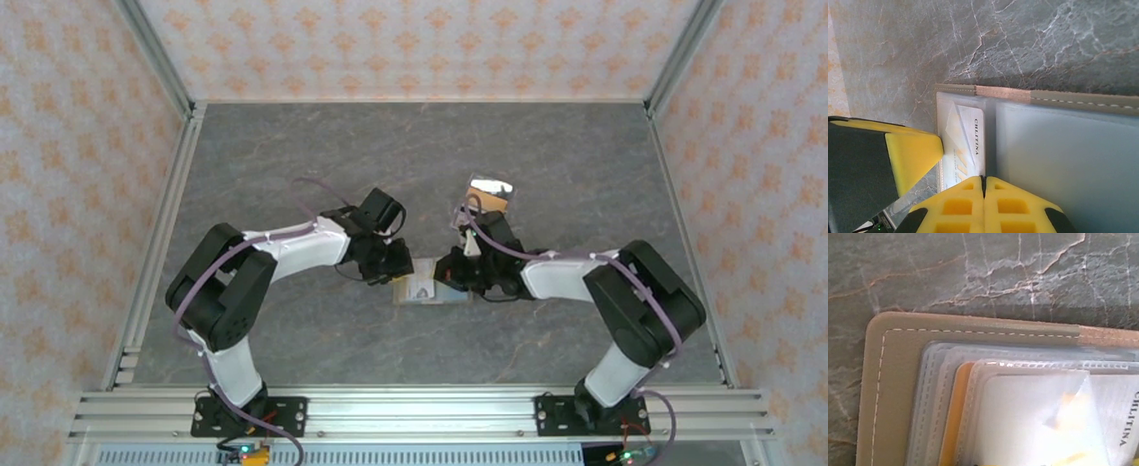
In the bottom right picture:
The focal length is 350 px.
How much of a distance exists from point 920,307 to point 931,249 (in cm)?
1.3

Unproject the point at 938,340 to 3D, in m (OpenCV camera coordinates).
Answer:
(-0.011, -0.002, 0.085)

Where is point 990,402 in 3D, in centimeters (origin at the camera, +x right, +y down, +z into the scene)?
(0.2, 1.3, 8.9)

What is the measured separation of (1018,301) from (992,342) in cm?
1.3

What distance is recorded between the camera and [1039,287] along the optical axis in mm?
97

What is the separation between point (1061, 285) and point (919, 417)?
0.05 metres

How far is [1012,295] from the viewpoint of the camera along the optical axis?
93 millimetres

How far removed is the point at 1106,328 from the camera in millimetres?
112

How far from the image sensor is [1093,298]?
4.29 inches

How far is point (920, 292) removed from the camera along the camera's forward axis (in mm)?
80

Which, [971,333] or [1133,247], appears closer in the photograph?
[971,333]

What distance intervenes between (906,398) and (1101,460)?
0.207ft

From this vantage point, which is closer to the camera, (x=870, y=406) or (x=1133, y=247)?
(x=870, y=406)

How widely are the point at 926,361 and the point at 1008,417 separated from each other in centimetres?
2.6

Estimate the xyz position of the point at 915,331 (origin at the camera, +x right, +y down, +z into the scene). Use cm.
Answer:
(-1.6, -0.4, 8.2)

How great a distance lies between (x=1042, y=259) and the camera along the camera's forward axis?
9.4 centimetres

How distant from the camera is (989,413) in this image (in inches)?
3.52

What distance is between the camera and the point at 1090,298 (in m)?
0.11

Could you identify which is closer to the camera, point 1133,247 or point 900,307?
point 900,307

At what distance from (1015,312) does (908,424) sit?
0.134ft

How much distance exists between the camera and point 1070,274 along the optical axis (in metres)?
0.10
